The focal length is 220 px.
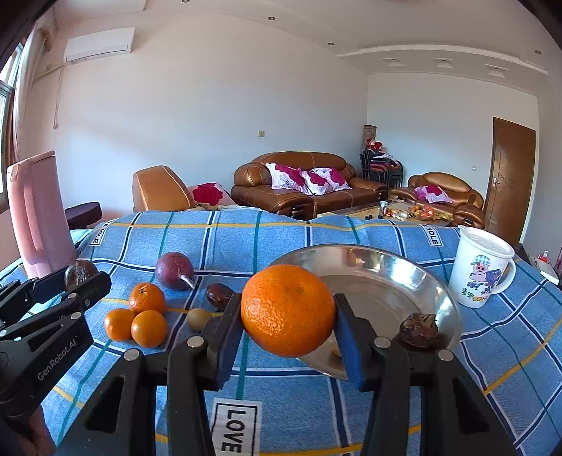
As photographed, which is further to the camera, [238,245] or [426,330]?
[238,245]

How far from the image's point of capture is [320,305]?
0.307ft

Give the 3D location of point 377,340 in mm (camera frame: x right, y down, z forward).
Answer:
(35, 41, 69)

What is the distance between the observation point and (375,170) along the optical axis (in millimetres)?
3583

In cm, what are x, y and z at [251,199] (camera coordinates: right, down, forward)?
(-31.7, -30.7, 234.3)

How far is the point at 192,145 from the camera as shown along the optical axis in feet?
7.432

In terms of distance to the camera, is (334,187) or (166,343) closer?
(166,343)

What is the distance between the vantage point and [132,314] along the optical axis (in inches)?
7.22

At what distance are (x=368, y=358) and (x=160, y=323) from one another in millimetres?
198

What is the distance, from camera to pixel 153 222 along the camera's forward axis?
35.1 centimetres

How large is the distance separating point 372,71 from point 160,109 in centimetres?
406.4

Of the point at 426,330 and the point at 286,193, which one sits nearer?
the point at 426,330

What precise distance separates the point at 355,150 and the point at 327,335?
443.6cm

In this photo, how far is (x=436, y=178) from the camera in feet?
9.642

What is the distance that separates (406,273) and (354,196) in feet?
8.650

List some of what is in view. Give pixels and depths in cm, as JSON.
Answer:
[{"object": "single steel bowl", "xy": [429, 281], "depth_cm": 24.3}]

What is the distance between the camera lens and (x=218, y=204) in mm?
1905

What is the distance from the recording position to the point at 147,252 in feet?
1.051
